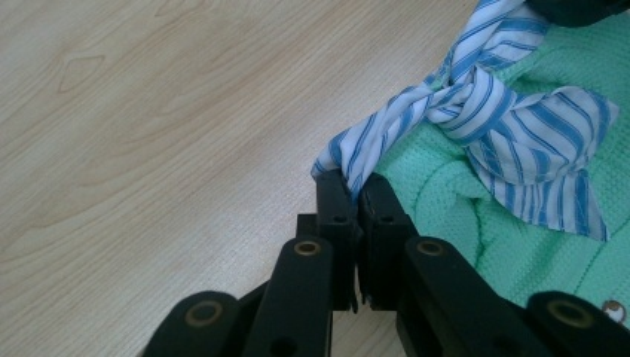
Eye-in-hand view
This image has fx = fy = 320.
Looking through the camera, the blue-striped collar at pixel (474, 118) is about 9.5 centimetres away.
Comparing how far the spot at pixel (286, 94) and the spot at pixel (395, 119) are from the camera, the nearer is the spot at pixel (395, 119).
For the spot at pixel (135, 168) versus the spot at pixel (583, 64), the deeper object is the spot at pixel (135, 168).
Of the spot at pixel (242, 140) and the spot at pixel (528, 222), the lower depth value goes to the spot at pixel (528, 222).
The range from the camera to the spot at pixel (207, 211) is 16.4 centimetres.
